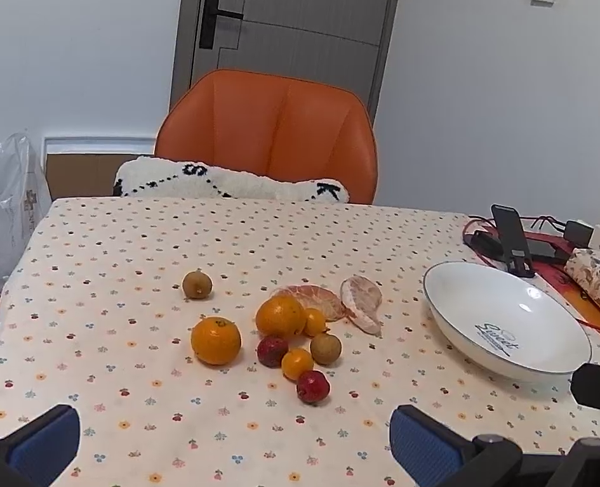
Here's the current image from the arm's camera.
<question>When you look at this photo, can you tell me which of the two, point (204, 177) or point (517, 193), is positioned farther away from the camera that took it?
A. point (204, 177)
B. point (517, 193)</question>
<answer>B. point (517, 193)</answer>
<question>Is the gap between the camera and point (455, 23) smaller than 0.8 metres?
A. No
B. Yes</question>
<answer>A. No</answer>
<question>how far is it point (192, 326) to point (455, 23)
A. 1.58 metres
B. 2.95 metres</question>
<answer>A. 1.58 metres</answer>
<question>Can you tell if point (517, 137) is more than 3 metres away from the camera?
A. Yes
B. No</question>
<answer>B. No</answer>
